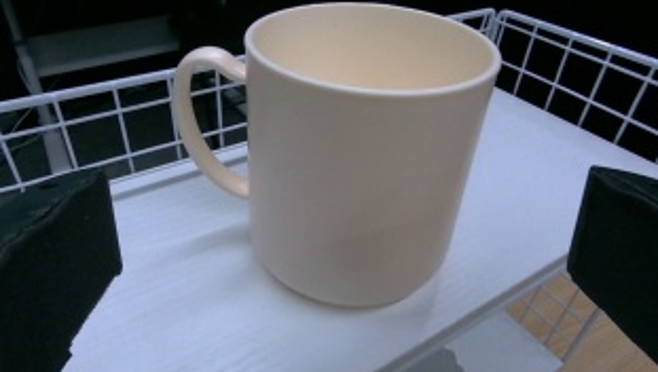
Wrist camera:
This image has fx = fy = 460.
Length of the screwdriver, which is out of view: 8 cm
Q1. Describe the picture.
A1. A plain cream mug stands on a white board inside a white wire basket, between two dark gripper fingers.

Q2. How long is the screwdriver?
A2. 8 cm

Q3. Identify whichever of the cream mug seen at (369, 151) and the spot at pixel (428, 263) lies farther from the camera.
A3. the spot at pixel (428, 263)

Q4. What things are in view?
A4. A cream mug, a white board, a white wire basket and two black gripper fingers are in view.

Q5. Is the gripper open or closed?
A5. The gripper is open.

